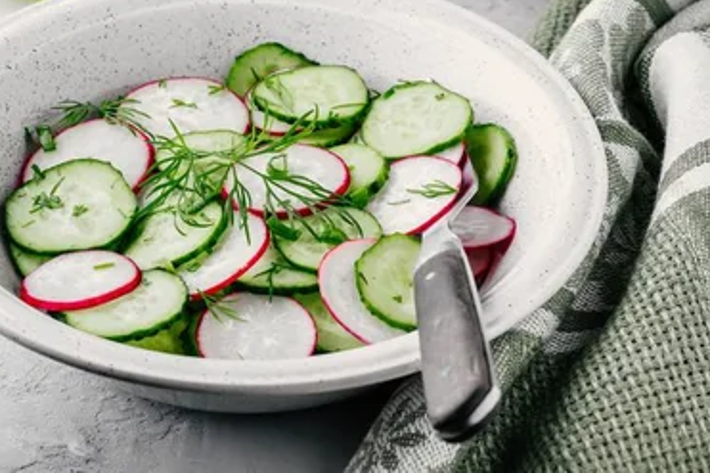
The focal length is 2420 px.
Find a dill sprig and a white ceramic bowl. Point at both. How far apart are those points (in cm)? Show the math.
Dill sprig: pixel (222, 171), depth ≈ 73.7 cm
White ceramic bowl: pixel (205, 41), depth ≈ 79.9 cm
Difference across the image ≈ 4.1 cm
Depth difference = 79.9 − 73.7 = 6.2 cm
Straight-line distance = √(difference across the image² + depth difference²) = √(4.1² + 6.2²) = 7.4 cm
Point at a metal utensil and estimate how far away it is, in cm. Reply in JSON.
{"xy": [452, 330], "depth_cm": 63.5}
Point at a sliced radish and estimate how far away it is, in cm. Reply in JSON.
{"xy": [98, 148], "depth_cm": 75.6}
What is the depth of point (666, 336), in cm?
69.1
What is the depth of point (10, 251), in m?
0.728
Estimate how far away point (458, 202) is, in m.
0.726
